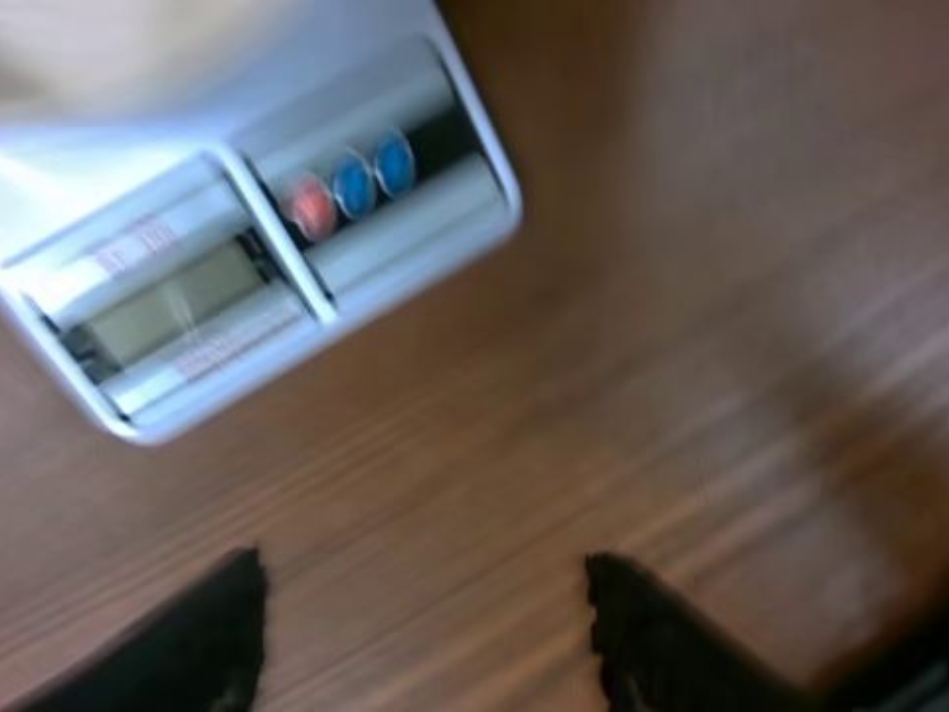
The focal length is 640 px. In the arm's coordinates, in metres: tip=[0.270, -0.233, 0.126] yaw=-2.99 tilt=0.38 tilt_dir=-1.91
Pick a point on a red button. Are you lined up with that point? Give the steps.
Red button: at (311, 206)
Spot straight below the gripper: (366, 405)
Error right in the image ≈ -0.018 m
Error up in the image ≈ 0.067 m
Image right, in the arm's axes = (cos(yaw), sin(yaw)) = (cos(-2.99), sin(-2.99)) = (-0.989, -0.151)
Image up, in the arm's axes = (-sin(yaw), cos(yaw)) = (0.151, -0.989)
Move = error right × image right + error up × image up = -0.018 × (-0.989, -0.151) + 0.067 × (0.151, -0.989) = (0.028, -0.064) m
Goal = tip + move = (0.270, -0.233) + (0.028, -0.064) = (0.298, -0.297) m
Length of the move = √(0.028² + (-0.064)²) = 0.070 m
Lined up (within 0.02 m)? 0.070 ≥ 0.02, so no
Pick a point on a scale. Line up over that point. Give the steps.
Scale: at (188, 240)
Spot straight below the gripper: (366, 405)
Error right in the image ≈ -0.054 m
Error up in the image ≈ 0.056 m
Image right, in the arm's axes = (cos(yaw), sin(yaw)) = (cos(-2.99), sin(-2.99)) = (-0.989, -0.151)
Image up, in the arm's axes = (-sin(yaw), cos(yaw)) = (0.151, -0.989)
Move = error right × image right + error up × image up = -0.054 × (-0.989, -0.151) + 0.056 × (0.151, -0.989) = (0.062, -0.047) m
Goal = tip + move = (0.270, -0.233) + (0.062, -0.047) = (0.332, -0.280) m
Length of the move = √(0.062² + (-0.047)²) = 0.078 m
Lined up before the move (within 0.02 m)? 0.078 ≥ 0.02, so no
